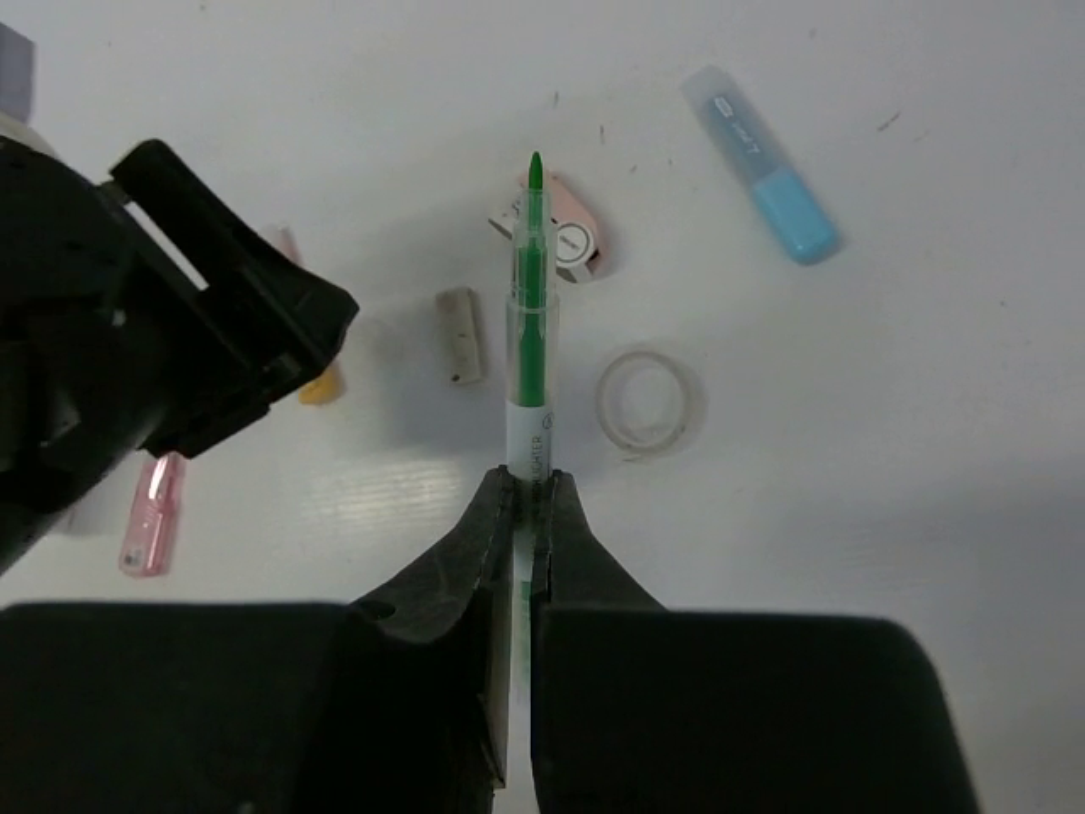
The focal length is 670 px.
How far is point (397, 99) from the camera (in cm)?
40.9
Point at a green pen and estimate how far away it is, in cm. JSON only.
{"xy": [533, 297], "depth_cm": 12.4}
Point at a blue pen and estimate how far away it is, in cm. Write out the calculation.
Position in the image: (804, 229)
Endpoints: (741, 179), (781, 151)
Apparent span = √((781 - 741)² + (179 - 151)²) = 49 px
Physical span ≈ 2.3 cm
Depth = focal length × physical span / apparent span = 670 × 2.3 / 49 = 31.4 cm
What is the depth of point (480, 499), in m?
0.12
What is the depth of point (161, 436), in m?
0.26
